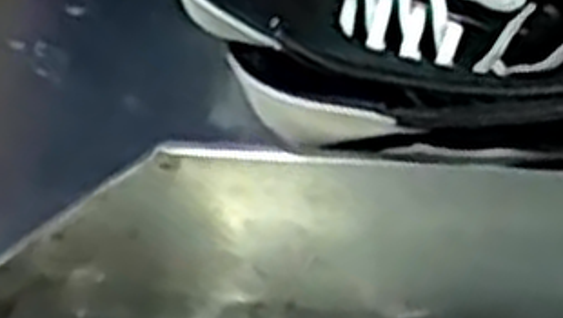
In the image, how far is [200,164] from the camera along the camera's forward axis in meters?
0.532

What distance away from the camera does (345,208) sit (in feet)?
1.775

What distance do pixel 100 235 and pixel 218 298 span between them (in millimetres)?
57

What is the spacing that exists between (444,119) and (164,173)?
0.359ft

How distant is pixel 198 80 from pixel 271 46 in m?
0.435

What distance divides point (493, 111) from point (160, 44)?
54.3 centimetres

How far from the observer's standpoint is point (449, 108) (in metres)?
0.513

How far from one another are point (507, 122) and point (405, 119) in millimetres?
39

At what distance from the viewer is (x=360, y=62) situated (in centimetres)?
53.9

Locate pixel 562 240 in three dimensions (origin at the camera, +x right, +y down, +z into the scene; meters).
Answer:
(0.117, 0.034, 0.568)

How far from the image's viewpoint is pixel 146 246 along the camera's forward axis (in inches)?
21.83

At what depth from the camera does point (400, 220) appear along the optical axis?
549 millimetres

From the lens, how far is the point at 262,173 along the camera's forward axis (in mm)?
530

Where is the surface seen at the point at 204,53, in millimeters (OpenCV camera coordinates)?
(-56, -77, 998)

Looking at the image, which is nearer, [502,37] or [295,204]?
[295,204]

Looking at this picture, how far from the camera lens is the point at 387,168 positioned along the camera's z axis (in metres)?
0.530

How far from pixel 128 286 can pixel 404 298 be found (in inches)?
4.53

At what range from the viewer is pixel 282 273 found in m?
0.556

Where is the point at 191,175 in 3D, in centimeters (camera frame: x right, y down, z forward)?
(-3.5, 0.6, 53.6)
